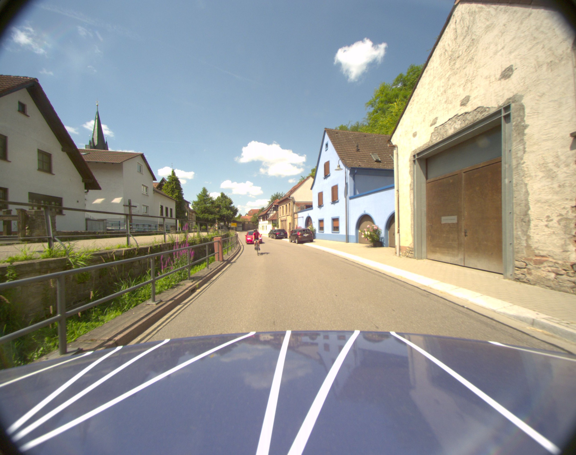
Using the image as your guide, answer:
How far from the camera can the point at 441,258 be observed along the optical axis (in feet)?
23.8

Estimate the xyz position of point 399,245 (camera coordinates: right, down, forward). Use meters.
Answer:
(4.90, 0.70, 8.97)

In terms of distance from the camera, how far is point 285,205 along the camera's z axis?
3888 cm

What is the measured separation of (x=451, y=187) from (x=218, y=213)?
7078cm

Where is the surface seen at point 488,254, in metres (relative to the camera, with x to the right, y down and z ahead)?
(5.59, 0.71, 5.68)

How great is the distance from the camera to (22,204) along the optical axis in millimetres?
11244

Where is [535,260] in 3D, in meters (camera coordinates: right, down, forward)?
(5.23, 0.65, 4.30)

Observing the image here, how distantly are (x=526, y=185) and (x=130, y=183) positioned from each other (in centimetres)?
3063

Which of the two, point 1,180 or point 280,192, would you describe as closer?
point 1,180

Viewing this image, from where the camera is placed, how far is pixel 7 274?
3.08 m

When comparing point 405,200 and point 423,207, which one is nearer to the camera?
point 423,207

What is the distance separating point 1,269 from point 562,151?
1007 centimetres

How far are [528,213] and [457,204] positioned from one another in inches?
87.4

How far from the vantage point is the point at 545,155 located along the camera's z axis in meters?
4.11

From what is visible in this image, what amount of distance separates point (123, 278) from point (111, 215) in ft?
73.9

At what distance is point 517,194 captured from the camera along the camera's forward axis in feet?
15.2

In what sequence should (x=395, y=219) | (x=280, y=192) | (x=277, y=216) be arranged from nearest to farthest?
1. (x=395, y=219)
2. (x=277, y=216)
3. (x=280, y=192)

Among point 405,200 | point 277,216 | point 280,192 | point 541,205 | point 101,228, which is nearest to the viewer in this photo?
point 541,205

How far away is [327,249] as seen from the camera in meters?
14.1

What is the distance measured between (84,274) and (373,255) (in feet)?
35.3

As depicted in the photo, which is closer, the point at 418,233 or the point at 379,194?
the point at 418,233

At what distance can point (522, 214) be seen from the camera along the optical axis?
4552mm

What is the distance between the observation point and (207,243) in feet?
40.4
